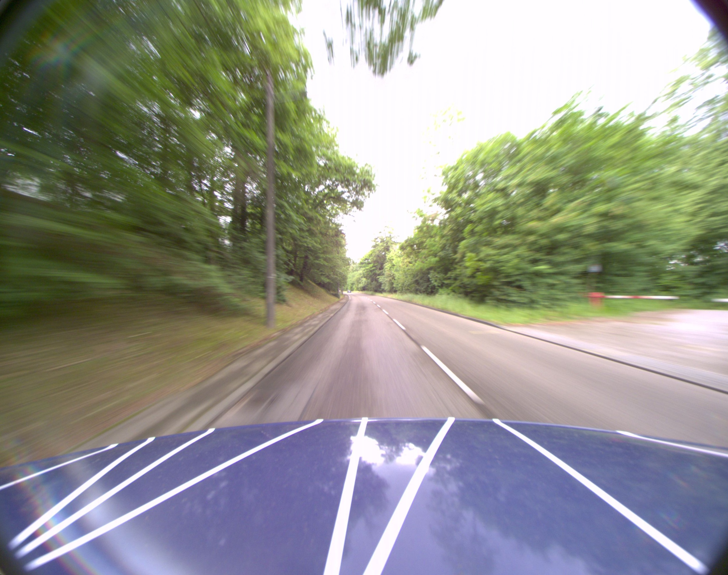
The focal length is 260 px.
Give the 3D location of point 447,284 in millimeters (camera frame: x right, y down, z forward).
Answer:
(7249, -495, 22542)

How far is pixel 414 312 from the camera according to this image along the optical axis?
1768 centimetres

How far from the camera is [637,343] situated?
6.57m

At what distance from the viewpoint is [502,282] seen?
11580mm

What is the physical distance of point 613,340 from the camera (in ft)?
23.0

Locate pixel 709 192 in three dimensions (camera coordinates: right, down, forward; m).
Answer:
(21.33, -6.05, 15.87)

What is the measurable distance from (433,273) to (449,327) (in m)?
12.2

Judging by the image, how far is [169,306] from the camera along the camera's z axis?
22.7 ft

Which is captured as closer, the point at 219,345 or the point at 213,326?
the point at 219,345

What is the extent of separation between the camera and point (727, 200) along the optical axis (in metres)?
15.4

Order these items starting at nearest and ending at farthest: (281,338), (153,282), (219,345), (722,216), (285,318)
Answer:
(219,345) → (153,282) → (281,338) → (285,318) → (722,216)

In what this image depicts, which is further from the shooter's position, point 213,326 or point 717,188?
point 717,188

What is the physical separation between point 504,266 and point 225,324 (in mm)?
11373

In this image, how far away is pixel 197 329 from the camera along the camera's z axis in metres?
6.74

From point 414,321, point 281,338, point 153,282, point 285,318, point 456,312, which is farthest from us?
point 456,312

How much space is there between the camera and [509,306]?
1135 cm

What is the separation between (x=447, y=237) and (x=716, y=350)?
50.0 ft

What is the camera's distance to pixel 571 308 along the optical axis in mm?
10639

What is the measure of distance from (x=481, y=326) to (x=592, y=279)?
22.4 ft

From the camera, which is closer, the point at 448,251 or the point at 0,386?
the point at 0,386

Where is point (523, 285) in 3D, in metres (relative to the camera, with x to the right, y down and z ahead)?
(6.92, -0.23, 11.19)

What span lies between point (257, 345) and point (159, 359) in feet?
8.13

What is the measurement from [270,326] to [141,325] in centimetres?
372
